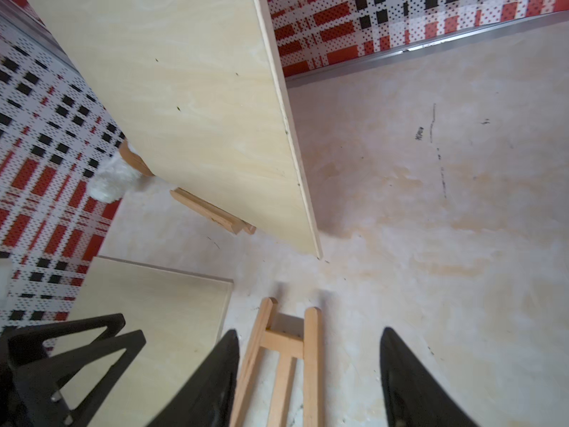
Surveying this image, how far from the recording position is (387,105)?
379 mm

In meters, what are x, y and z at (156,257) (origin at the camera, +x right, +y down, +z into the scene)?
(-0.265, 0.086, 0.527)

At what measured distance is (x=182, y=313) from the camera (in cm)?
43.1

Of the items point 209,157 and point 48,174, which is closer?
point 209,157

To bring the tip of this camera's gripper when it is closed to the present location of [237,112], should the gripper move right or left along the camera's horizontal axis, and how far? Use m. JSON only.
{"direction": "left", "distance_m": 0.049}

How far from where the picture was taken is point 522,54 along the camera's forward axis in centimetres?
30.0

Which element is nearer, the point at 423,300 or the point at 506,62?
the point at 423,300

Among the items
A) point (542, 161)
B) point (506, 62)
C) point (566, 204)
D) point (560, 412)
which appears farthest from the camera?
point (506, 62)

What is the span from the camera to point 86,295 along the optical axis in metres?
0.59

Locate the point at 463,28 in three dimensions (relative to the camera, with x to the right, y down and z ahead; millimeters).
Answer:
(309, -297, 380)

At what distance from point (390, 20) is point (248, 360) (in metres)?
0.57

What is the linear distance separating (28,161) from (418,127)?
0.82 meters

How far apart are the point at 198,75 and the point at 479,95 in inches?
14.34

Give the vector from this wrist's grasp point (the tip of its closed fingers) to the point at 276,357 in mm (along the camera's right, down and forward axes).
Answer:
(-18, 133, 236)

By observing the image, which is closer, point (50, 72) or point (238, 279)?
point (238, 279)

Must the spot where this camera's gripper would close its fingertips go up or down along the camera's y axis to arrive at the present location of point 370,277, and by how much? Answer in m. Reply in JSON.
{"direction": "down", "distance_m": 0.028}

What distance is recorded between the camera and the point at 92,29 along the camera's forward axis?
29.2cm

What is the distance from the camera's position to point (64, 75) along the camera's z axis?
64.6cm

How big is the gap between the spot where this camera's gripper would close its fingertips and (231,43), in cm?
18.1

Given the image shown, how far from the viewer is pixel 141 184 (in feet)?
2.17

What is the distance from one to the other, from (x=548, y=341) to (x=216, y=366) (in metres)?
0.30

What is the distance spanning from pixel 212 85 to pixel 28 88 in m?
0.66

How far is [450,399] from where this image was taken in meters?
0.06

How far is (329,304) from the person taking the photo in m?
0.32

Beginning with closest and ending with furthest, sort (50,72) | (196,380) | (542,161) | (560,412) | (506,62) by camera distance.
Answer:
(196,380), (560,412), (542,161), (506,62), (50,72)

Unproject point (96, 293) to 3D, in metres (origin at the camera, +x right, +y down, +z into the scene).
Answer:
(-0.416, 0.165, 0.574)
